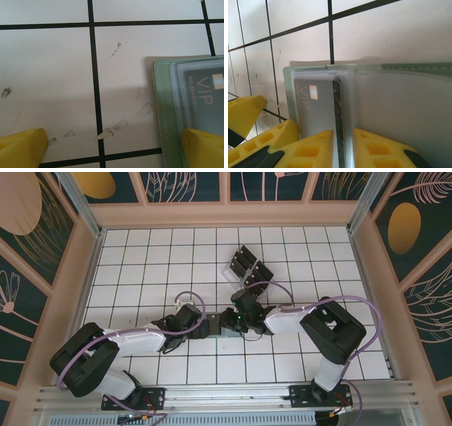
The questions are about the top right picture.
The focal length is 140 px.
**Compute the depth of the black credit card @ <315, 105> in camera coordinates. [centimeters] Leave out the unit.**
11.6

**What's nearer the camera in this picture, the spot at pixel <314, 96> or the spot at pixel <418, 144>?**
spot at pixel <418, 144>

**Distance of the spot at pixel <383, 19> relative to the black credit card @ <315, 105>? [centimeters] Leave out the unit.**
8.0

